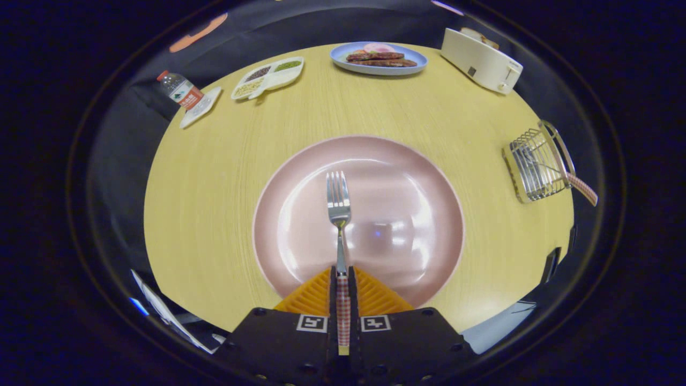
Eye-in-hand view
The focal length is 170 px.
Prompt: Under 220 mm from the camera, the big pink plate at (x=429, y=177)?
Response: yes

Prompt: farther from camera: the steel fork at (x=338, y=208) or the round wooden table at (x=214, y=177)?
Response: round wooden table

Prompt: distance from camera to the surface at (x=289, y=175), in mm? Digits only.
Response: 165

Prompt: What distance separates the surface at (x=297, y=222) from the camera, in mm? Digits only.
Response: 166

